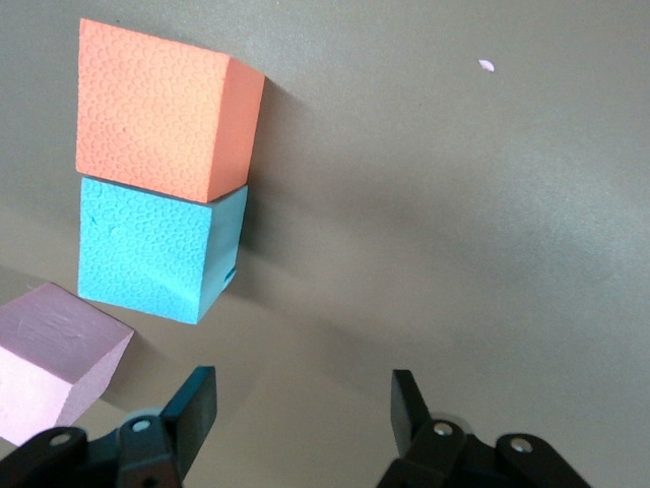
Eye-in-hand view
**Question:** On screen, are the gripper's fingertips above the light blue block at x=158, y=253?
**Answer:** no

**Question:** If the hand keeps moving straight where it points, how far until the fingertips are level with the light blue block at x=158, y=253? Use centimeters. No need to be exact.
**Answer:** 2 centimeters

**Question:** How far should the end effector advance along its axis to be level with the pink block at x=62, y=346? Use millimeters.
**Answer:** 59 millimeters

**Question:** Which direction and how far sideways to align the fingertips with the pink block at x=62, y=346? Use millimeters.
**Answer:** left by 142 millimeters

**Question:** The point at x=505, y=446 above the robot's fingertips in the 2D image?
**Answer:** no

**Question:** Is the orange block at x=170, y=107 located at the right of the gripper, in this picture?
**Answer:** no

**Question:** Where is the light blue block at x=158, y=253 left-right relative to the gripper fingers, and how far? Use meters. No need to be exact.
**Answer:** left by 0.07 meters

